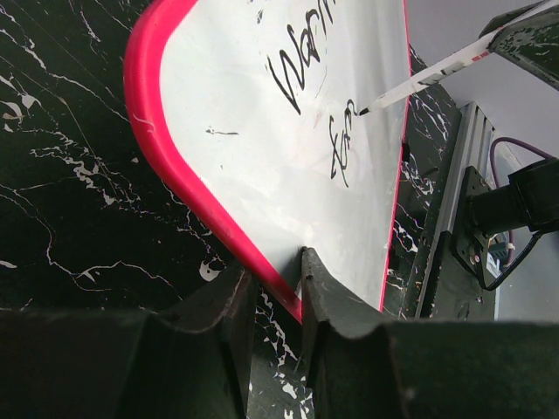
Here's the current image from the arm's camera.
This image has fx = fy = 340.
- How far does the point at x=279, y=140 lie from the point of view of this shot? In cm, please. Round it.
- About 13 centimeters.
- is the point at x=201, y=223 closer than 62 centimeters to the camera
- Yes.
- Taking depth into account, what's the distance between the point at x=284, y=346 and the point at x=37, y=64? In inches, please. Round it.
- About 11 inches.
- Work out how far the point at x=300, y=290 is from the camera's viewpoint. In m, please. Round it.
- About 0.14 meters.
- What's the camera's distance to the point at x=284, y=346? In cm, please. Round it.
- About 27 centimeters.
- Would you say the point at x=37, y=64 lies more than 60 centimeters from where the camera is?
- No.
